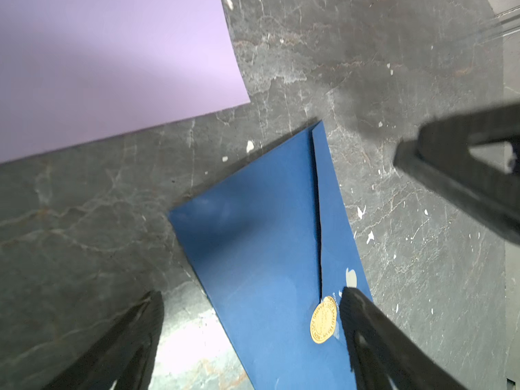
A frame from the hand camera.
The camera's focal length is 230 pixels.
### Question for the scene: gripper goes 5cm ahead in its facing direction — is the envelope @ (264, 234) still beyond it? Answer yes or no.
No.

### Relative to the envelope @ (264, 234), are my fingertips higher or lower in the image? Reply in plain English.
In the image, the fingertips appear lower than the envelope @ (264, 234).

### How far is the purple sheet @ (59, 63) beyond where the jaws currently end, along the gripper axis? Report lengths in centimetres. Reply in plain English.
The along-axis distance from the fingertips to the purple sheet @ (59, 63) works out to 2.5cm.

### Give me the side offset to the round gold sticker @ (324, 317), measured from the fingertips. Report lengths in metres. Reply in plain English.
The side offset from the fingertips to the round gold sticker @ (324, 317) works out to 0.049m right.

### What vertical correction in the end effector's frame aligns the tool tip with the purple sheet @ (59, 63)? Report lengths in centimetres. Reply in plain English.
The gripper's vertical error to the purple sheet @ (59, 63), expressed in its own frame, is 8.4cm up.

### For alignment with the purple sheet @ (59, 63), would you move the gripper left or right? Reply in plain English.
Horizontally, the purple sheet @ (59, 63) is offset from the gripper to the left.

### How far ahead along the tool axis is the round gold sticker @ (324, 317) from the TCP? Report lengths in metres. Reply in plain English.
Looking down the gripper's axis, the fingertips are behind the round gold sticker @ (324, 317) by 0.035m.

